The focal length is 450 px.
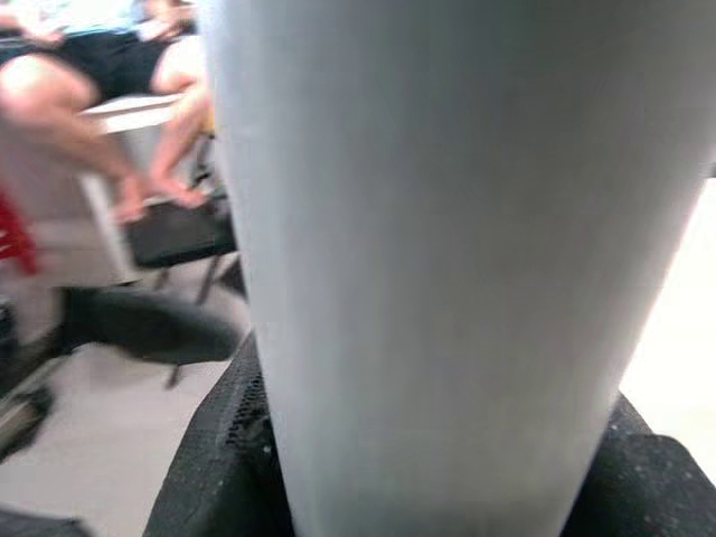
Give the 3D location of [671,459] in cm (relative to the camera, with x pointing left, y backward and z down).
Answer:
(-4.2, -6.1, 2.6)

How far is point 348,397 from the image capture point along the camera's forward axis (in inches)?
2.29

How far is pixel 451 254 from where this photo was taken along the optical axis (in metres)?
0.048

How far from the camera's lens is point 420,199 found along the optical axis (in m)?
0.046

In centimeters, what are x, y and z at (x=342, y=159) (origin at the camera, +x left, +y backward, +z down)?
(0.2, -4.5, -1.1)

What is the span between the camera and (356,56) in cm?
4.1

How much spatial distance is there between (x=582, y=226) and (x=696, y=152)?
0.044 ft

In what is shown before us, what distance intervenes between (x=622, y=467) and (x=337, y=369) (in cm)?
4.1

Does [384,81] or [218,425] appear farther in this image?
[218,425]

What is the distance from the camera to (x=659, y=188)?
4.7cm

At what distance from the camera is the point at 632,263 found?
0.050 meters

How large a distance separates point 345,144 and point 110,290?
0.144 meters

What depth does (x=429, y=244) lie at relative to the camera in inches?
1.89

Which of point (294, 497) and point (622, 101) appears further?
point (294, 497)

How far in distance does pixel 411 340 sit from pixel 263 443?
26 mm

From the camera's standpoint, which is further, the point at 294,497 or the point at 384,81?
the point at 294,497

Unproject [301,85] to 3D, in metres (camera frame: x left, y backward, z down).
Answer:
(0.006, -0.044, -0.017)

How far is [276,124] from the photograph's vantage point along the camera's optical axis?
0.046 m

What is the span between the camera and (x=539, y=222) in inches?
1.82

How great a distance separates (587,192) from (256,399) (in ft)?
0.168
